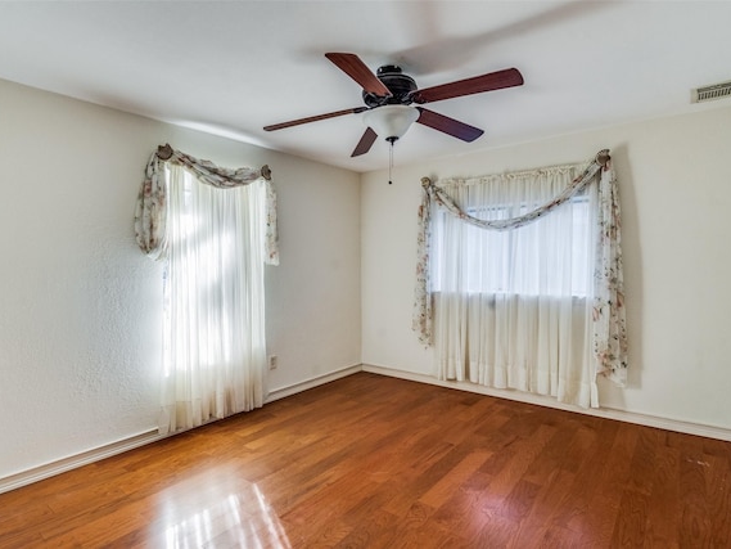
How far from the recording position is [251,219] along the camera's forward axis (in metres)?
3.57

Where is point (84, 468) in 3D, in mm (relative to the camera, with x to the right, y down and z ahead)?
(-1791, 1236, 2574)

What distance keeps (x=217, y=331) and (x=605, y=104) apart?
3370mm

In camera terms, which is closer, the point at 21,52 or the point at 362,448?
the point at 21,52

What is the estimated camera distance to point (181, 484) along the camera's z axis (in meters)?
2.38

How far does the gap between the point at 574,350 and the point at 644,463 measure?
1.02 meters

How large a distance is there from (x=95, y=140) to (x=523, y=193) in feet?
11.0

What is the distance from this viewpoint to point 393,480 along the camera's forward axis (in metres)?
2.36

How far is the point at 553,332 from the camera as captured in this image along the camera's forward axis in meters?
3.42

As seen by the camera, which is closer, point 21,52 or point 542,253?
point 21,52

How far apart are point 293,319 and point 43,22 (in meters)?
2.82

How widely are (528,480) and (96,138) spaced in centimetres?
351

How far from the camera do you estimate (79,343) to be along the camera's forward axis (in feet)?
8.57

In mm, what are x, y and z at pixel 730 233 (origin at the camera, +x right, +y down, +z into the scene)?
(2572, -290, 2715)

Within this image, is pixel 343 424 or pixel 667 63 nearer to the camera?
pixel 667 63

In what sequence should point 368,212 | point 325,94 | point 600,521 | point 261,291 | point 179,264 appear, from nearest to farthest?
point 600,521
point 325,94
point 179,264
point 261,291
point 368,212

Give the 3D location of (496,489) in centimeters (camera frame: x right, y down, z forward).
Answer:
(75, 123, 225)

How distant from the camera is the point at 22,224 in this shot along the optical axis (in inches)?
94.3

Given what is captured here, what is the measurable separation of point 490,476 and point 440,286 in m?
2.06

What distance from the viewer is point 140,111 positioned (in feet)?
9.24

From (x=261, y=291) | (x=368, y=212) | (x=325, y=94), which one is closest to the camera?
(x=325, y=94)

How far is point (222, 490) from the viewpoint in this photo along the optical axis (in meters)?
2.29

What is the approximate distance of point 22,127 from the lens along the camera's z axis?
2394mm
